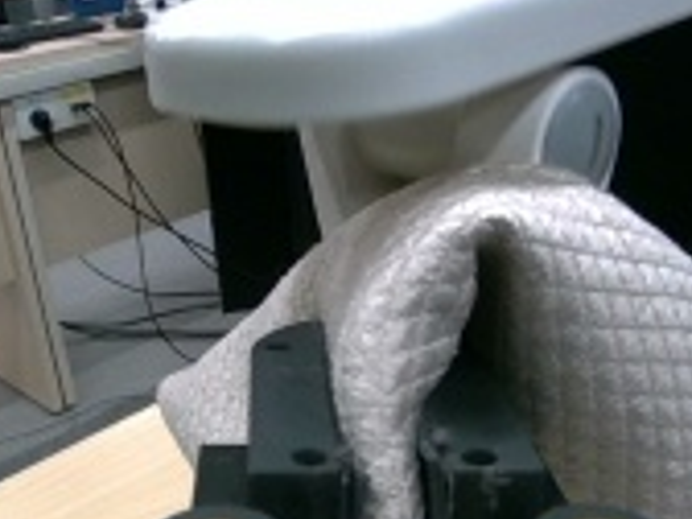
(1) Would point (632, 166) be more than 2 m from the camera in this shot?
Solution: no
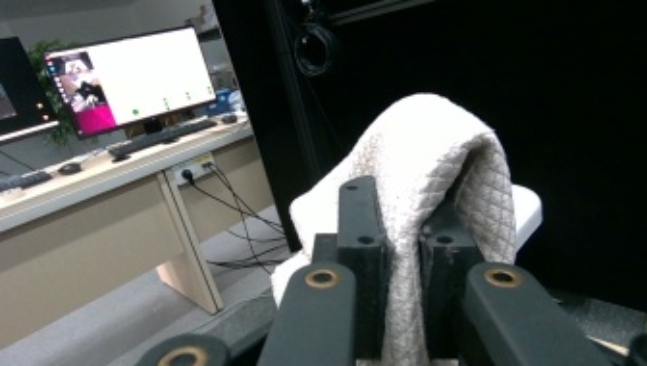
(2) Would point (62, 216) be more than 2 m from the camera in this shot?
Solution: no
